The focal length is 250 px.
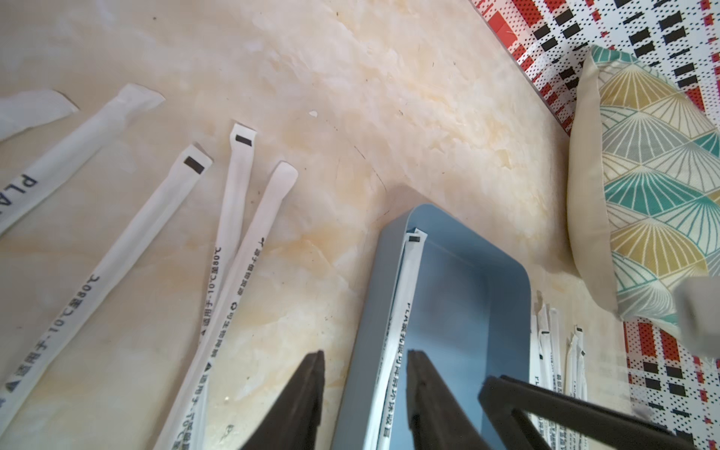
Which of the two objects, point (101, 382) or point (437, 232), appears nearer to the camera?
point (101, 382)

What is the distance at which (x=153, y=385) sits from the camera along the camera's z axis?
0.407 ft

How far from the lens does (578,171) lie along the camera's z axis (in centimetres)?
42.2

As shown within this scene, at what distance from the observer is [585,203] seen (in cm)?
39.4

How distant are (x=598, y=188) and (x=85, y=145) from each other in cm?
55.1

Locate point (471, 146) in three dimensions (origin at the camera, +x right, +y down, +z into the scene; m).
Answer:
(0.139, -0.091, 0.324)

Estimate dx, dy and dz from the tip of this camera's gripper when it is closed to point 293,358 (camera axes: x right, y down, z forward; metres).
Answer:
(-0.045, 0.032, 0.068)

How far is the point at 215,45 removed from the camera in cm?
16.4

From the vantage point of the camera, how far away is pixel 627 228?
1.086 feet

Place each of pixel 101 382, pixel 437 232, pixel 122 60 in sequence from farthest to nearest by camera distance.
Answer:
pixel 437 232
pixel 122 60
pixel 101 382

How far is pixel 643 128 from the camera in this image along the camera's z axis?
36.6 centimetres

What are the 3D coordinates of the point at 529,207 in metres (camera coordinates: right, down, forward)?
(0.257, -0.021, 0.389)

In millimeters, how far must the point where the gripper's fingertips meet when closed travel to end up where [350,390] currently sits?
96

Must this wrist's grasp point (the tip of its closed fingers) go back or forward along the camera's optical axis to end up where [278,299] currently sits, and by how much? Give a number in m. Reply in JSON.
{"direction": "forward", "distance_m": 0.068}

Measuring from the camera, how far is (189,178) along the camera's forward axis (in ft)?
0.475

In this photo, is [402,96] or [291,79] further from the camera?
[402,96]

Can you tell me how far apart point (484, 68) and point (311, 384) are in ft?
1.447

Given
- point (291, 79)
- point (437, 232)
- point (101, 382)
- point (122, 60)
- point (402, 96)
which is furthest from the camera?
point (402, 96)

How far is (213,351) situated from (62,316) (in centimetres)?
6.3

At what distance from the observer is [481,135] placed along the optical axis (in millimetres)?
342

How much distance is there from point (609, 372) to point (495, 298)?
0.416 meters

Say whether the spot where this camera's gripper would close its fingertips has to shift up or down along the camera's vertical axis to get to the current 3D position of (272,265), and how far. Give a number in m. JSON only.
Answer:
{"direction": "up", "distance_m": 0.024}

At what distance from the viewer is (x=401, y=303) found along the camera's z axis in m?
0.207

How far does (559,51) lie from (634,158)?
23.9cm

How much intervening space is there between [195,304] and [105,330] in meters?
0.036

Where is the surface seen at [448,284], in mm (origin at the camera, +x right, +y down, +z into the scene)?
(86, 58, 252)

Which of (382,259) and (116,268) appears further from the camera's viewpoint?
(382,259)
